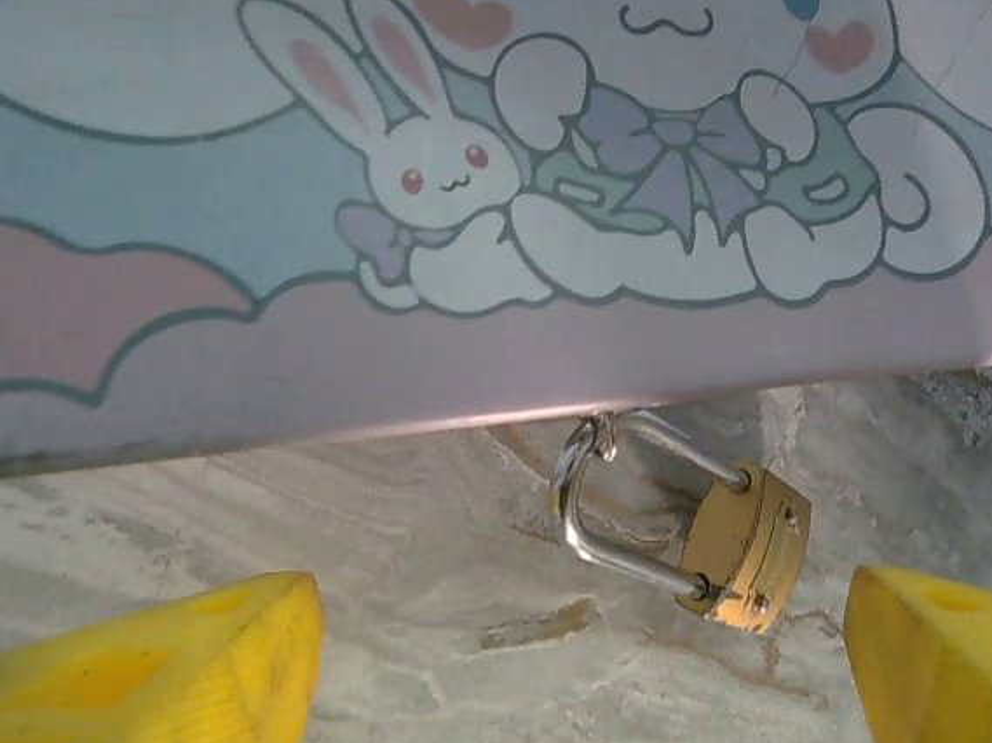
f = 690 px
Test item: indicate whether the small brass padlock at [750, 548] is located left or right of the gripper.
right
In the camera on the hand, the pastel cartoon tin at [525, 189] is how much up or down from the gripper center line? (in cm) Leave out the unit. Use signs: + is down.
-5.7
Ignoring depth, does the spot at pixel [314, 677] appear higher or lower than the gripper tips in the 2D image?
lower
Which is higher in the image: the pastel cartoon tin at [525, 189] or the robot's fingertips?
the pastel cartoon tin at [525, 189]
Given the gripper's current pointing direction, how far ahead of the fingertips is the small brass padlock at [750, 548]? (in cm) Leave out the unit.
3.0
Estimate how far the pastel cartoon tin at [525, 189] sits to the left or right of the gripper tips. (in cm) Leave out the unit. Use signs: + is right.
-0.5
